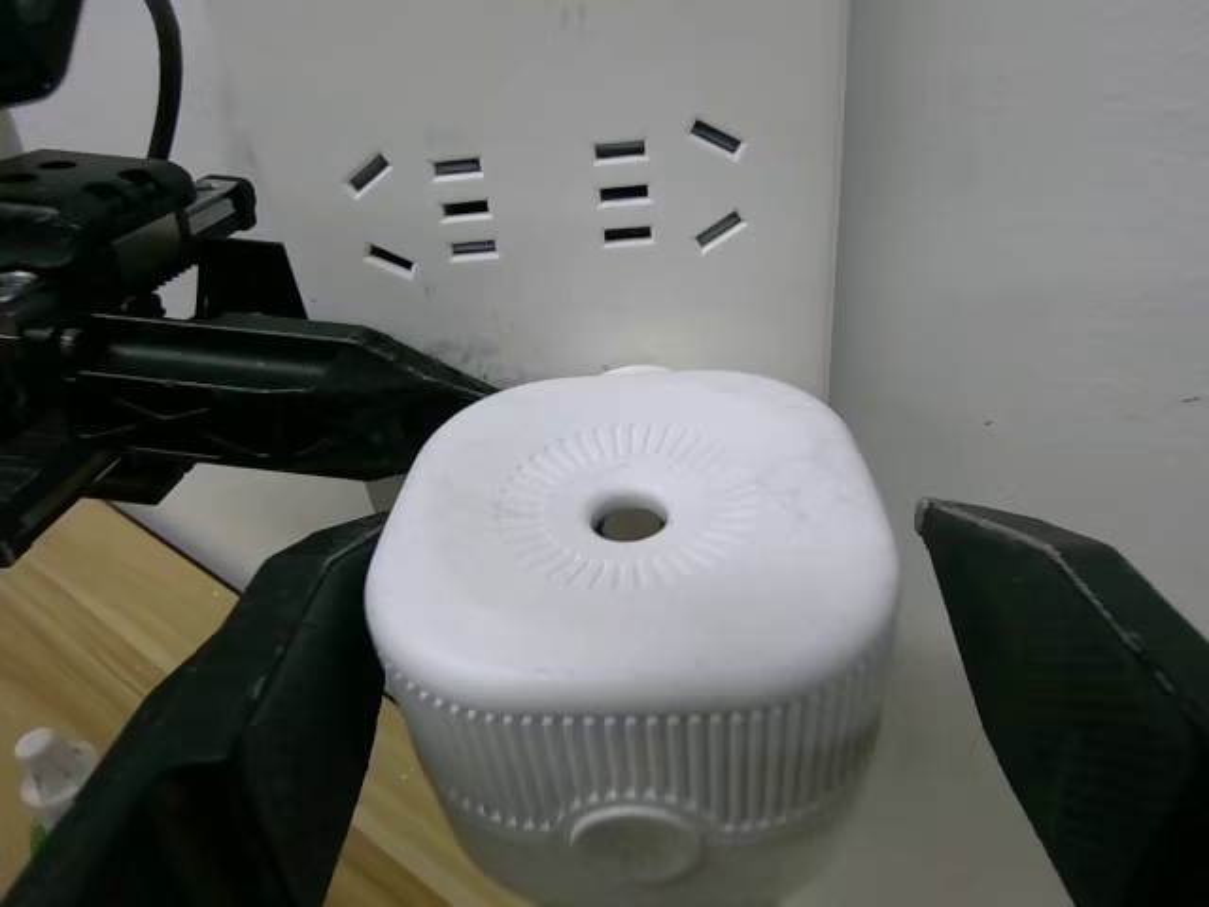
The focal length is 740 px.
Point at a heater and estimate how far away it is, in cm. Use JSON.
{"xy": [631, 605], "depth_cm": 7.3}
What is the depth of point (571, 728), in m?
0.067
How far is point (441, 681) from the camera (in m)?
0.068
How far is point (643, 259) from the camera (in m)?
0.117
